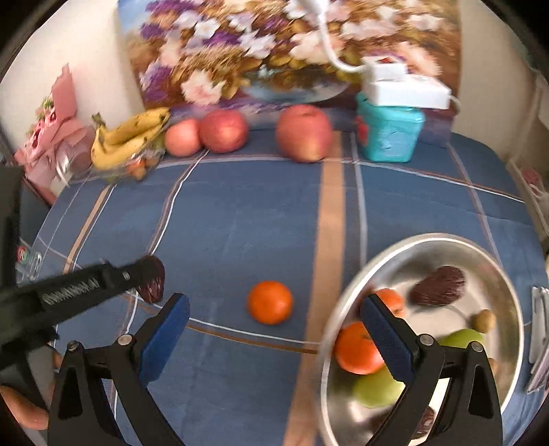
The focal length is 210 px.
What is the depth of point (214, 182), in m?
0.266
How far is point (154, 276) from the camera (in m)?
0.157
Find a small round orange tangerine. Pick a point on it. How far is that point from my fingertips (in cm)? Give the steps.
Where the fingertips would meet: at (275, 293), depth ~ 12.9 cm
Small round orange tangerine: at (270, 302), depth ~ 15.2 cm
Forward = object depth - fingertip depth = 15.2 - 12.9 = 2.3 cm
Right of the fingertips ~ -0.4 cm
Down from the fingertips ~ 1.3 cm
Straight-line distance = sqrt(forward**2 + right**2 + down**2) = sqrt(2.3**2 + (-0.4)**2 + 1.3**2) = 2.7 cm
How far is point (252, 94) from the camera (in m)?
0.282
